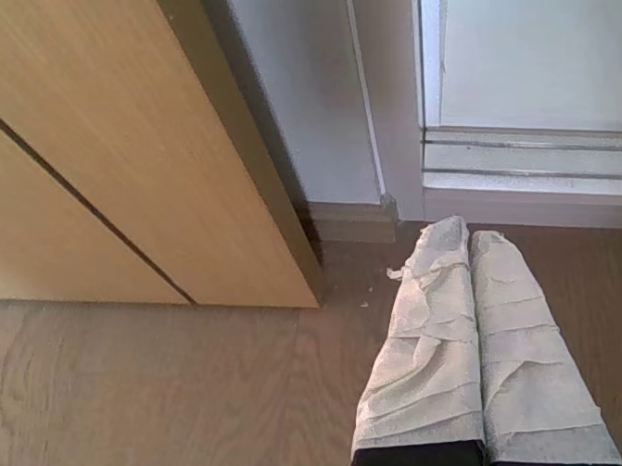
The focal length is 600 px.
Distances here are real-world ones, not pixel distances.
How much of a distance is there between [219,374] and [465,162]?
15.42 inches

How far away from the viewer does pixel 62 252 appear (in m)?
0.630

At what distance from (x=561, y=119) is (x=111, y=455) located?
0.667 m

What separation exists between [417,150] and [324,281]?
0.210m

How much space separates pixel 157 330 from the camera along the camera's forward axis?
0.766 meters

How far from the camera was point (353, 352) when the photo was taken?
713mm

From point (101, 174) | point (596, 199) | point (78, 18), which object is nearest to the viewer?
point (78, 18)

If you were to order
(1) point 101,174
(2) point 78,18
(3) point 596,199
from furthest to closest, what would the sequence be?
(3) point 596,199 > (1) point 101,174 > (2) point 78,18

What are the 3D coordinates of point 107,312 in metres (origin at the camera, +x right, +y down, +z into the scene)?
(-0.244, 0.100, 0.786)

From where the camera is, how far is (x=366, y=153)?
24.92 inches

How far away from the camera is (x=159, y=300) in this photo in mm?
742

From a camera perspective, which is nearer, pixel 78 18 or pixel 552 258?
pixel 78 18

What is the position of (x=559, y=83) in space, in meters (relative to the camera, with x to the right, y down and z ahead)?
(0.324, -0.195, 0.757)

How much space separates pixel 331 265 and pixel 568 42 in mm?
438

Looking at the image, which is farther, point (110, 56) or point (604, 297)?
point (604, 297)

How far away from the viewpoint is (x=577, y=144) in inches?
28.15

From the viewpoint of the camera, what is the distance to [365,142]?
0.617 metres

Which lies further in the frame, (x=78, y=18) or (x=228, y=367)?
(x=228, y=367)

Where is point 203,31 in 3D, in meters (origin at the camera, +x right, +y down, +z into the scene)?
(-0.060, -0.118, 0.375)

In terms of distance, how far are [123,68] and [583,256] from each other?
0.584 metres

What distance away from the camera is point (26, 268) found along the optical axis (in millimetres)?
687

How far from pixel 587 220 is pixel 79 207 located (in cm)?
56.9

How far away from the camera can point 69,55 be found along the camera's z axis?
1.188 ft
